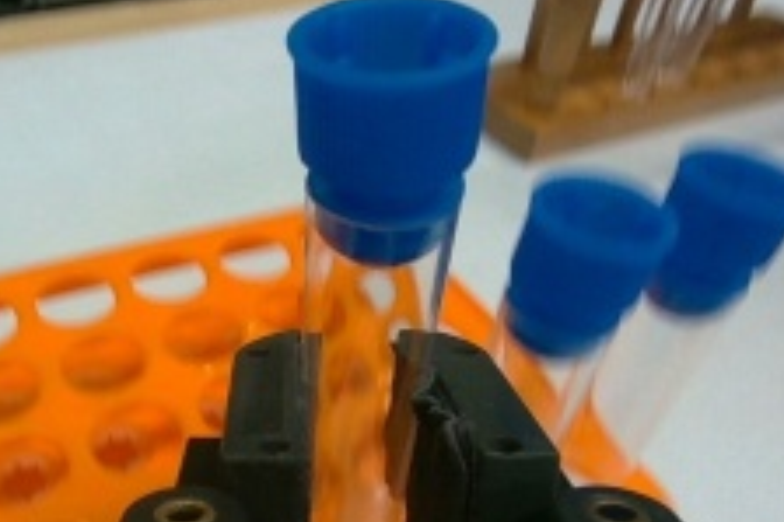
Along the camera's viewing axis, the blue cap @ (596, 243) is 8 centimeters out.
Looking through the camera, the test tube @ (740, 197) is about 9 centimeters away.
